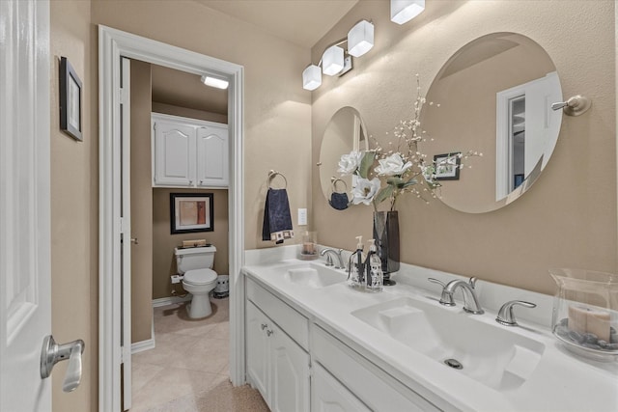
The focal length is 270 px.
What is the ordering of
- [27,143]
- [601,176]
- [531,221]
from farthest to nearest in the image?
[531,221], [601,176], [27,143]

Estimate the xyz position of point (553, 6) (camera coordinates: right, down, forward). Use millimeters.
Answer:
(806, -658, 885)

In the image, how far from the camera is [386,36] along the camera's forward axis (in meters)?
1.49

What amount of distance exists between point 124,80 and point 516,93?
1974 mm

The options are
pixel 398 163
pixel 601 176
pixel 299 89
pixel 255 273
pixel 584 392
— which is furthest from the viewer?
pixel 299 89

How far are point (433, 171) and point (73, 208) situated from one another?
1.53m

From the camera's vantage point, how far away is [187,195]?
3463 mm

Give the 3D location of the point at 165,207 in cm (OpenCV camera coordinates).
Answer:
(-178, 2, 334)

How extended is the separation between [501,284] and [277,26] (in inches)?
80.2

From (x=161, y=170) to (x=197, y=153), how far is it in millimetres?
448

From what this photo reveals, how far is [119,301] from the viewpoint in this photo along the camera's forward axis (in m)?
1.49

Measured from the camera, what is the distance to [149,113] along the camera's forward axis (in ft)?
7.32

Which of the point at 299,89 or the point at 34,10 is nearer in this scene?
the point at 34,10

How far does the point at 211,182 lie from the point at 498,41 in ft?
9.88

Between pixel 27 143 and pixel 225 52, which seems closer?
pixel 27 143

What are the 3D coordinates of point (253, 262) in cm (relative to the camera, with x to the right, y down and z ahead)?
(-39, 40, 187)

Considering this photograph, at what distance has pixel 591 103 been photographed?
2.65 ft

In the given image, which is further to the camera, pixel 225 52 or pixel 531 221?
pixel 225 52

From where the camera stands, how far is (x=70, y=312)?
104 centimetres

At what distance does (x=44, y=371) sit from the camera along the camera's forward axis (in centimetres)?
46

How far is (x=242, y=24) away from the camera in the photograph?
6.13ft

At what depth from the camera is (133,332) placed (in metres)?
2.25

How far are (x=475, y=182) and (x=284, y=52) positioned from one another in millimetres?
1674
